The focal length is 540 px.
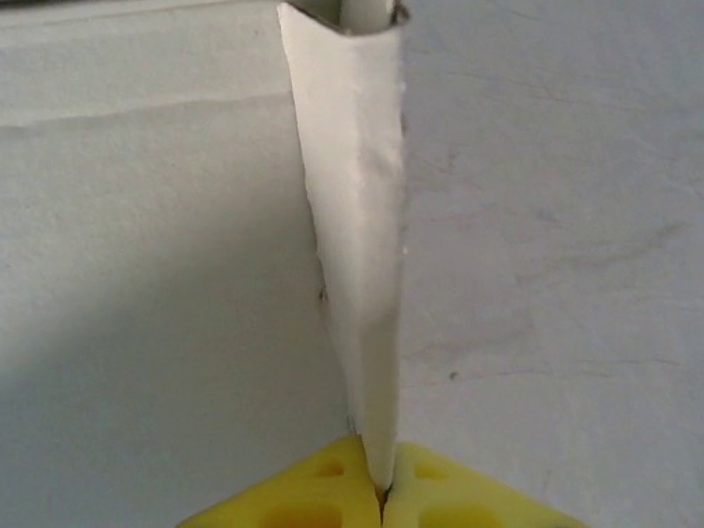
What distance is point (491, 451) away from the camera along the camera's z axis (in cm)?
24.5

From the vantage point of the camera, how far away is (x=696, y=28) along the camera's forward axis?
0.904ft

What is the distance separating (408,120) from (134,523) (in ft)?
0.686

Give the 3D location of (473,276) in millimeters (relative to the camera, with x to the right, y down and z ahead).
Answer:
(56, 6, 250)

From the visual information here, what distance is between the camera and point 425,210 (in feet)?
0.815

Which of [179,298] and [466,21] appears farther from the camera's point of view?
[466,21]

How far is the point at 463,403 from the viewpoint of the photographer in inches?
9.64

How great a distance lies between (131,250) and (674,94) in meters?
0.273

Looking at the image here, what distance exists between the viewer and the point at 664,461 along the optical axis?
10.12 inches

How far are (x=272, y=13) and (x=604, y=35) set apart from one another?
165 mm

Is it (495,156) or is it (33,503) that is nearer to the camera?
(33,503)

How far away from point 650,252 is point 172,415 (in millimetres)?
237

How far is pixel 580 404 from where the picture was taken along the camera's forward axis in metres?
0.253

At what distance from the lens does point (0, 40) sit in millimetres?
224

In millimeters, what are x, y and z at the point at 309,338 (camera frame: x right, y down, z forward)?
(-18, 32, 235)

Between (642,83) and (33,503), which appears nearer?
(33,503)

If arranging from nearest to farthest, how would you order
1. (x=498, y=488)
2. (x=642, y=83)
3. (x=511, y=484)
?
(x=498, y=488), (x=511, y=484), (x=642, y=83)

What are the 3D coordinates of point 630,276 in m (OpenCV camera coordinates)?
(0.137, 0.006, 0.261)

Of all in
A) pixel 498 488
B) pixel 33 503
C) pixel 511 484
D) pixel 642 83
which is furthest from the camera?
pixel 642 83

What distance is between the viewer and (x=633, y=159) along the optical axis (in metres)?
0.265

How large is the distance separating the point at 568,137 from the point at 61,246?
0.234m

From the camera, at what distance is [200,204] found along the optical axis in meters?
0.231

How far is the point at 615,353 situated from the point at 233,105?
21.2 cm
